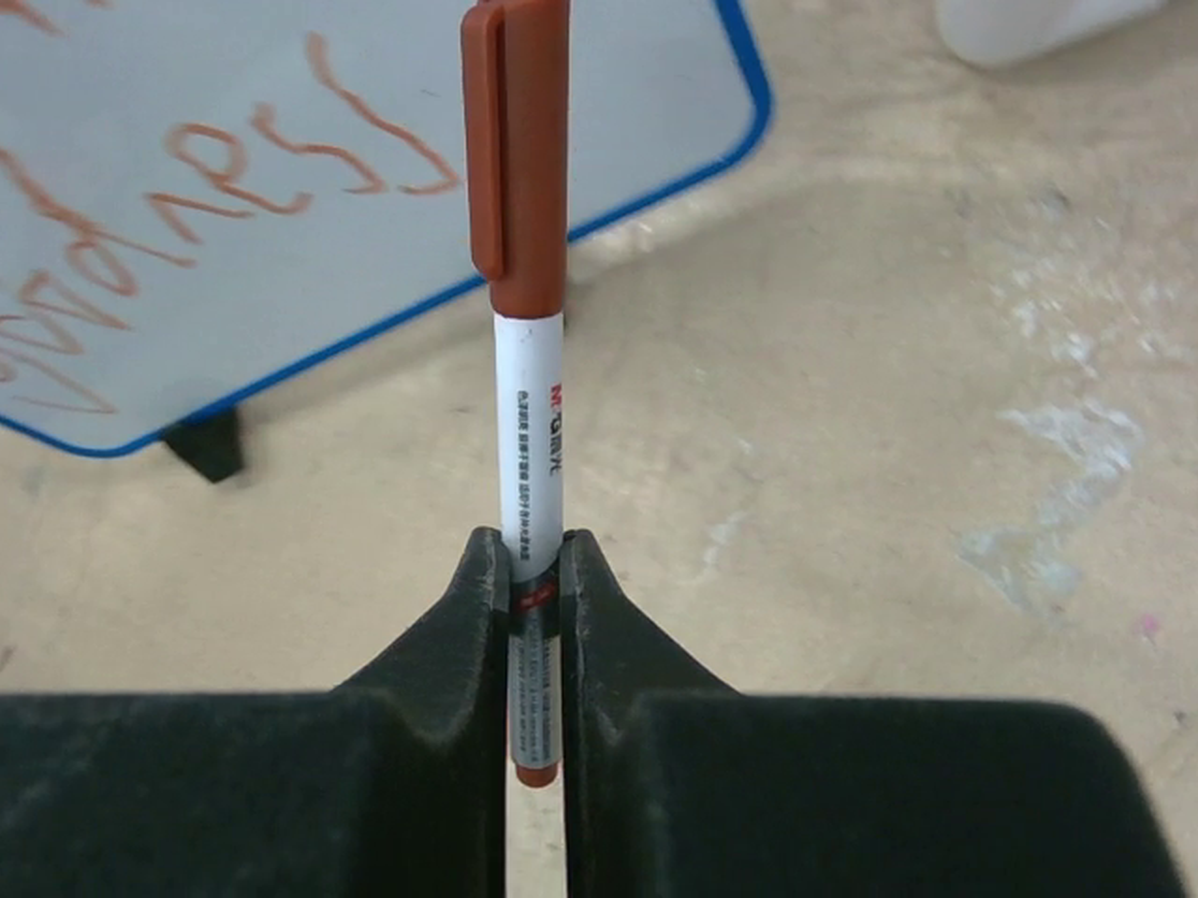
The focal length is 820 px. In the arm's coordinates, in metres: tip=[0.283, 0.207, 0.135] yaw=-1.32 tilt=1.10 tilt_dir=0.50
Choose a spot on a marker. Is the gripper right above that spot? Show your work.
Marker: pixel (500, 57)
Where the gripper would land: (708, 623)
Offset right in the picture ≈ 0.032 m (measured parallel to the ground, though from here the point appears left of the landing spot)
Offset up in the picture ≈ 0.052 m
Picture right, in the arm's axes = (cos(yaw), sin(yaw)) = (cos(-1.32), sin(-1.32)) = (0.248, -0.969)
Picture up, in the arm's axes = (-sin(yaw), cos(yaw)) = (0.969, 0.248)
Move = offset right × picture right + offset up × picture up = 0.032 × (0.248, -0.969) + 0.052 × (0.969, 0.248) = (0.058, -0.018) m
Target = tip + move = (0.283, 0.207) + (0.058, -0.018) = (0.341, 0.189) m
Length of the move = √(0.058² + (-0.018)²) = 0.061 m
Lined up (within 0.02 m)? 0.061 ≥ 0.02, so no
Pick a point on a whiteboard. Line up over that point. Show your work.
Whiteboard: pixel (103, 204)
Where the gripper would land: (708, 623)
Offset right in the picture ≈ -0.134 m
Offset up in the picture ≈ 0.114 m
Picture right, in the arm's axes = (cos(yaw), sin(yaw)) = (cos(-1.32), sin(-1.32)) = (0.248, -0.969)
Picture up, in the arm's axes = (-sin(yaw), cos(yaw)) = (0.969, 0.248)
Move = offset right × picture right + offset up × picture up = -0.134 × (0.248, -0.969) + 0.114 × (0.969, 0.248) = (0.077, 0.158) m
Target = tip + move = (0.283, 0.207) + (0.077, 0.158) = (0.360, 0.365) m
Length of the move = √(0.077² + 0.158²) = 0.176 m
Lined up to begin with (within 0.02 m)? 0.176 ≥ 0.02, so no
